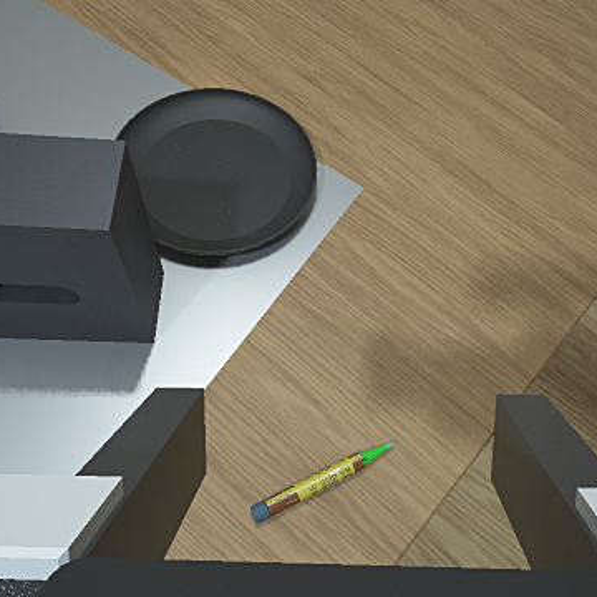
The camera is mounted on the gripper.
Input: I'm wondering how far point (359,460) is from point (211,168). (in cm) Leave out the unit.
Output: 23
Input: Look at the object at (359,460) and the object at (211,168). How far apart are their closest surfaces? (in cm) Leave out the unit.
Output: 15
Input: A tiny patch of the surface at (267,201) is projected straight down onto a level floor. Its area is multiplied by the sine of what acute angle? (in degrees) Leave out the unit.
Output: 90
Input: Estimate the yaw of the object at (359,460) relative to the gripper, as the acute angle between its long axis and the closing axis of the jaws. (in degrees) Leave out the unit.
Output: 29
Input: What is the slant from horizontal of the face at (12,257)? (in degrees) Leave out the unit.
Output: 90
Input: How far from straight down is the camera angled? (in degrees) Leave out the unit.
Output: 27
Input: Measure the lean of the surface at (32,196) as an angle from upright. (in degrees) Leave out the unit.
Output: 90
